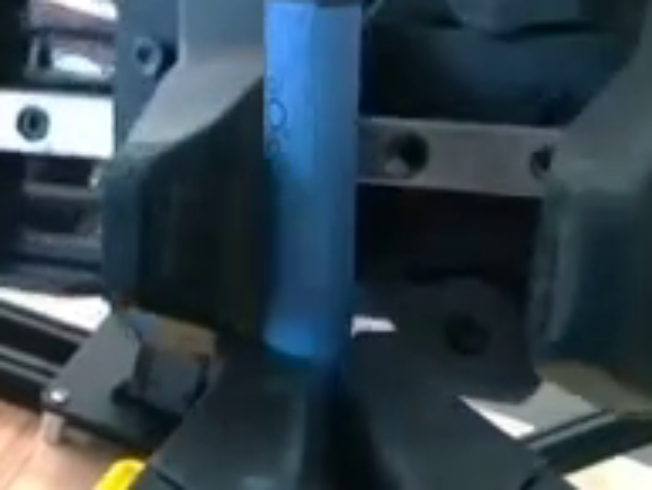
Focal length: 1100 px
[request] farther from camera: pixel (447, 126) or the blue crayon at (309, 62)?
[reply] pixel (447, 126)
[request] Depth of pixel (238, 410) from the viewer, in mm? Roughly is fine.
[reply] 84 mm
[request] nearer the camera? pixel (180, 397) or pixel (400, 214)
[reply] pixel (400, 214)
